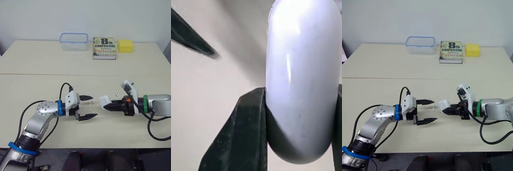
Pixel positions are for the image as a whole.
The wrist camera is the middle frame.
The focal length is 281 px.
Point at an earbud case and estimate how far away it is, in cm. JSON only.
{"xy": [302, 58], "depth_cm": 7.4}
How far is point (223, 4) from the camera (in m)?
0.25
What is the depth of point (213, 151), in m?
0.07
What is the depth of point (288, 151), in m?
0.08
